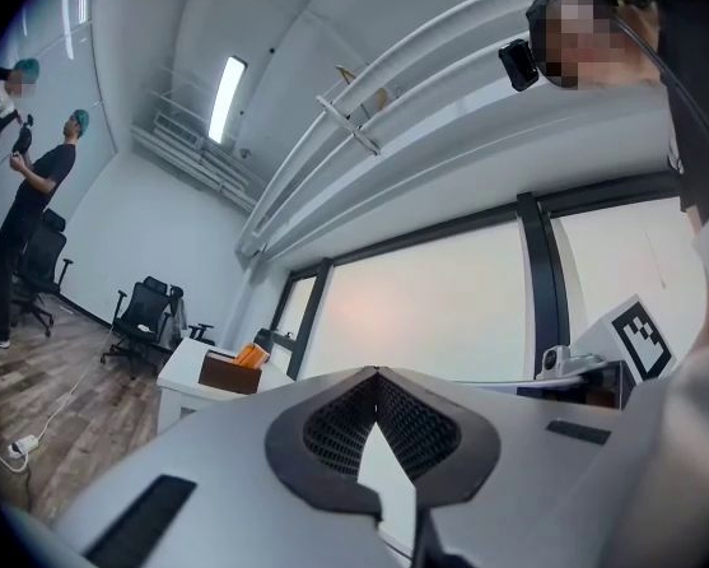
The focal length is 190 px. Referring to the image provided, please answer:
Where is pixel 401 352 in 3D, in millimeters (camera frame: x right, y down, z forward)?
(254, 380, 1014)

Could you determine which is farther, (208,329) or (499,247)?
(208,329)

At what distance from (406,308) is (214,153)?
3707 millimetres

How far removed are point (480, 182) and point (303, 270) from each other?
2069 millimetres

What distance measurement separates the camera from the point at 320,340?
1.636 meters

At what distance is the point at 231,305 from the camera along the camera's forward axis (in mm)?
3084

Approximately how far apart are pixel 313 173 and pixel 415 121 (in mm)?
758

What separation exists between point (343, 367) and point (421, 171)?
1.387 meters

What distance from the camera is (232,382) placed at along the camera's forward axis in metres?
0.572

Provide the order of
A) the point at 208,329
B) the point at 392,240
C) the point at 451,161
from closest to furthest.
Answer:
the point at 451,161, the point at 392,240, the point at 208,329

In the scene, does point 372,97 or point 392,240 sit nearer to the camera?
point 372,97

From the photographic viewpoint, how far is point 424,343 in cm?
93.0

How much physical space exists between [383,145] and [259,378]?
122.1 cm

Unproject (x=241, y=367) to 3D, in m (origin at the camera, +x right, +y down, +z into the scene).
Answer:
(-0.393, 0.289, 0.601)

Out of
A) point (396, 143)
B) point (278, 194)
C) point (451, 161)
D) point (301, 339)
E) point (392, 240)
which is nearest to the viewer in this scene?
point (451, 161)

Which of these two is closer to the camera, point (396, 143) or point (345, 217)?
point (396, 143)

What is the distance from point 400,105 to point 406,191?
420mm

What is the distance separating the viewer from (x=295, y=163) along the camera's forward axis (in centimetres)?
112.5

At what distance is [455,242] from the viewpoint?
0.991 m

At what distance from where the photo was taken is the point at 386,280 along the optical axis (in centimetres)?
131.5

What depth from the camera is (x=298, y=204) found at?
1.532 m

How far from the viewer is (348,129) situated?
820mm

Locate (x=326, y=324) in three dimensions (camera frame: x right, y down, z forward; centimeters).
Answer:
(-24.5, 34.9, 166.0)
